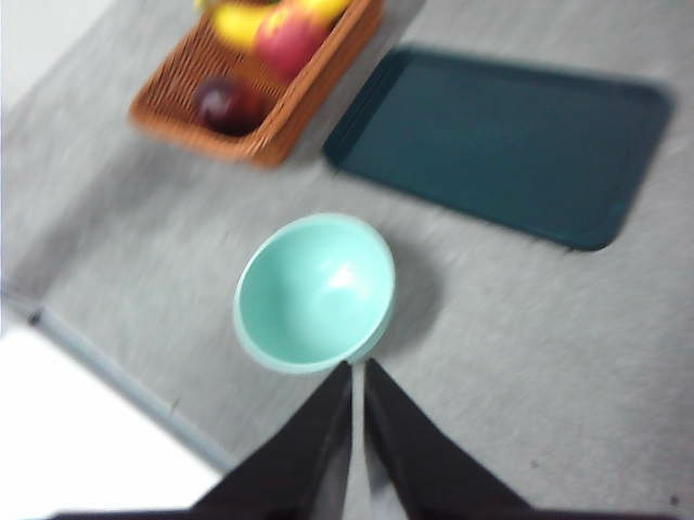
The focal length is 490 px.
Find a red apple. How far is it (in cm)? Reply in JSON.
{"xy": [290, 37], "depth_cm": 46.5}
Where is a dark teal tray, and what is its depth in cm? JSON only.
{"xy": [538, 152], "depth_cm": 39.8}
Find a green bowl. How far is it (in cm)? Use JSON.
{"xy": [317, 287], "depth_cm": 39.9}
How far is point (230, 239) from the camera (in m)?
0.465
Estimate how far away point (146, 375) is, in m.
0.423
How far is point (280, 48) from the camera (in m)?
0.468
